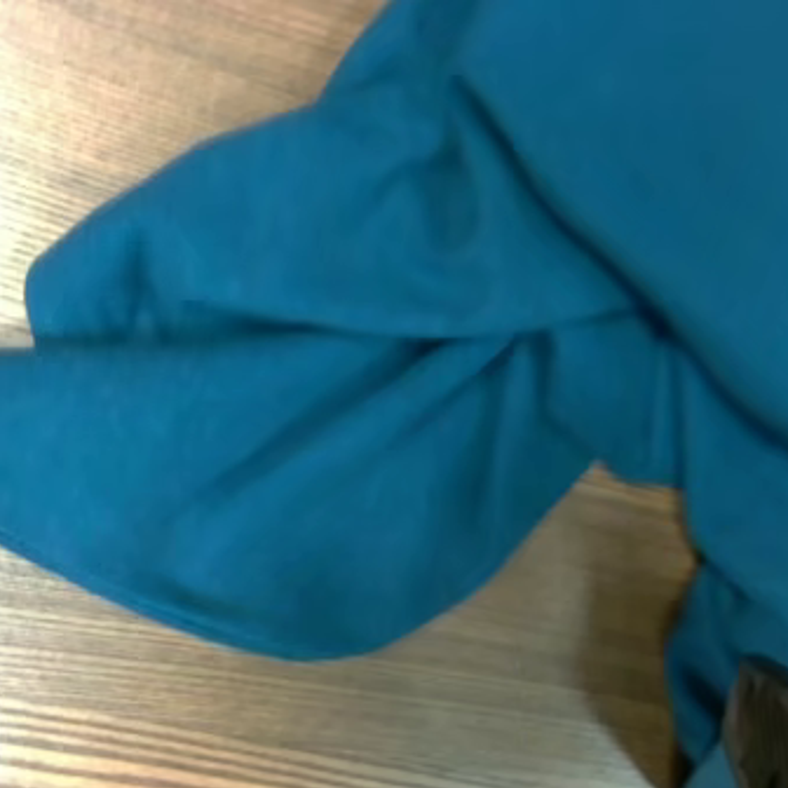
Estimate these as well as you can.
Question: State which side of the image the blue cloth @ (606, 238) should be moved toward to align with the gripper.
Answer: left

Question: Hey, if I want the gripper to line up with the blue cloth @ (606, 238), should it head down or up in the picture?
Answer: up

